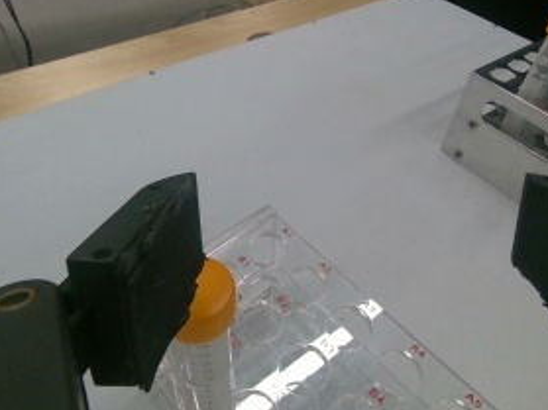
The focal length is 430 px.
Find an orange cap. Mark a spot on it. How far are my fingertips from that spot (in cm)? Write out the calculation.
Where the fingertips would meet: at (352, 199), depth ≈ 11.2 cm
Orange cap: at (215, 303), depth ≈ 10.5 cm
Ahead = object depth − fingertip depth = 10.5 − 11.2 = -0.7 cm
Right of the fingertips ≈ -3.4 cm
Down from the fingertips ≈ 2.5 cm
Straight-line distance = √(ahead² + right² + down²) = √((-0.7)² + (-3.4)² + 2.5²) = 4.3 cm
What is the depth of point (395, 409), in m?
0.144
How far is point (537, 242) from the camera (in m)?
0.090
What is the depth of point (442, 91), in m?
0.414
